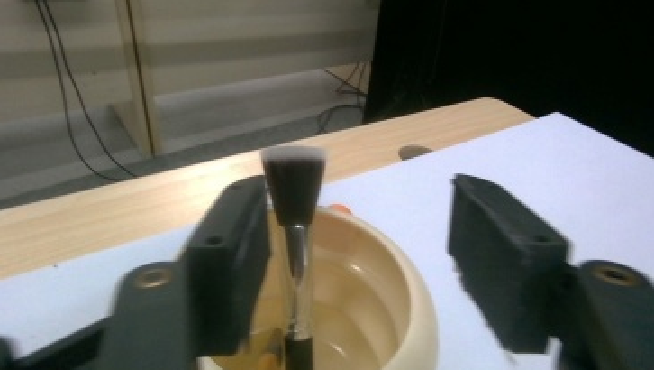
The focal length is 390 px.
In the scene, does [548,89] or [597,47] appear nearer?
[597,47]

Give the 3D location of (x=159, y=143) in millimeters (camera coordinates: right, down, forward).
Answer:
(-621, -154, 1435)

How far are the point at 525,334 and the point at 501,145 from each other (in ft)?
1.360

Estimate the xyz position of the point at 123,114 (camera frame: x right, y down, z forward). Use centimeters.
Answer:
(-71.7, -24.7, 135.6)

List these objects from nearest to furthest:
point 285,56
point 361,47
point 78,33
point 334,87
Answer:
point 78,33
point 285,56
point 361,47
point 334,87

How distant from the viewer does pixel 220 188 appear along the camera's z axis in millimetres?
355

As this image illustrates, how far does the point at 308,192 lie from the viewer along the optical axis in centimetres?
14.4

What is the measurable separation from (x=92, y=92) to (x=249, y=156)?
1031 millimetres

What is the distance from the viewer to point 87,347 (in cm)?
6.2

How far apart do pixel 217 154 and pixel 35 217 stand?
4.201 feet

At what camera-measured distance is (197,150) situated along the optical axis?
5.062ft

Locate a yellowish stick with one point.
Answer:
[263, 365]

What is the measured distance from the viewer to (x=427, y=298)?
0.466ft

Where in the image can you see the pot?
(391,323)

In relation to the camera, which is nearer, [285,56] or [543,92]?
[543,92]

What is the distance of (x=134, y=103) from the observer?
50.63 inches

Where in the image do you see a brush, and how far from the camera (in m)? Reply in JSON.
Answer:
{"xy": [292, 235], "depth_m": 0.143}

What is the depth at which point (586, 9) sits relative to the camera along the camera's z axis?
37.64 inches

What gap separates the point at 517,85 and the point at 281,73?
902 mm

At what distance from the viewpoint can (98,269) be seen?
243 millimetres
